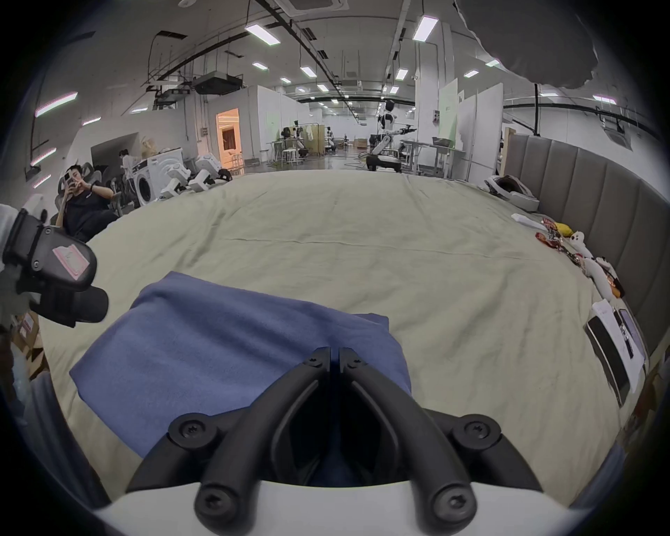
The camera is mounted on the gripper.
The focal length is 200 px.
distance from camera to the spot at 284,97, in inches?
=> 208.0 in
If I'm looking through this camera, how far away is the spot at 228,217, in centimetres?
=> 37.9 cm
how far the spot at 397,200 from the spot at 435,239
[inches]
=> 8.3 in
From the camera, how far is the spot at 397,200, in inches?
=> 18.4 in
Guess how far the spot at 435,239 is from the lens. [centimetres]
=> 29.7 cm
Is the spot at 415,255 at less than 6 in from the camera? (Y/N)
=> N
